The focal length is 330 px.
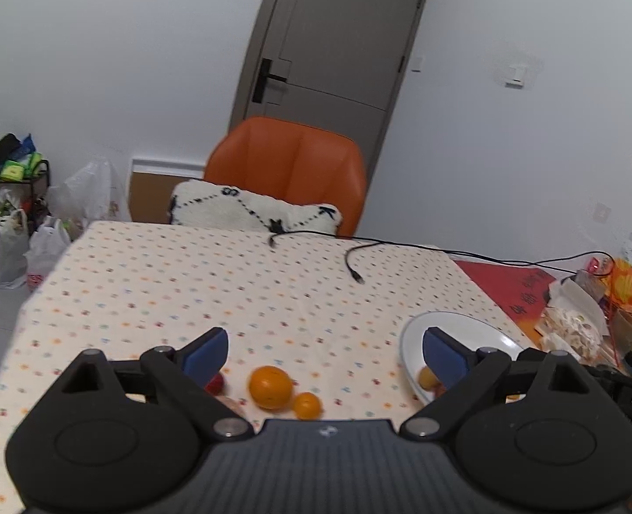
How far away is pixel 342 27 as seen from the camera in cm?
144.1

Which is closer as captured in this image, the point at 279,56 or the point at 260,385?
the point at 260,385

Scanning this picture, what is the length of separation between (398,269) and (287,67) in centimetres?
137.9

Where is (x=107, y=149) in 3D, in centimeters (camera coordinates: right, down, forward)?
(-109.6, -55.5, 139.9)

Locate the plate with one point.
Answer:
(462,325)

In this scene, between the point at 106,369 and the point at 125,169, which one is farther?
the point at 125,169

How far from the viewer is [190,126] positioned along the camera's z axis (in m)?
1.50

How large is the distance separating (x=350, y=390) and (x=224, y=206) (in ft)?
2.17

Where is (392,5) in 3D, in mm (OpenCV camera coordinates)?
(422, -1434, 1428)

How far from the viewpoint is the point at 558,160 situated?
32.77 inches

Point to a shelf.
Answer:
[27, 180]

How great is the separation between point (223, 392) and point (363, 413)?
0.431 feet

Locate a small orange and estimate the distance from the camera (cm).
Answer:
(307, 404), 25.8 cm

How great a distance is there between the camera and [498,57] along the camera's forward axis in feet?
3.38

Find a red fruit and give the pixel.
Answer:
(216, 383)

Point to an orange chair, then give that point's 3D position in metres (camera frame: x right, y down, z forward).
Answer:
(285, 166), at (-0.093, -0.277, 0.976)

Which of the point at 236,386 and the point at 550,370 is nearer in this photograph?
the point at 550,370

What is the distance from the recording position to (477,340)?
0.39 meters

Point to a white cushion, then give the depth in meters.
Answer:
[255,208], 0.882 meters

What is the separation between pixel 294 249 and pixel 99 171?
1260 mm

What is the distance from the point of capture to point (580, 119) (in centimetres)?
72.8

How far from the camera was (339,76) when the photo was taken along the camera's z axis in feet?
5.20

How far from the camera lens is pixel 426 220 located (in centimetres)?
147.6
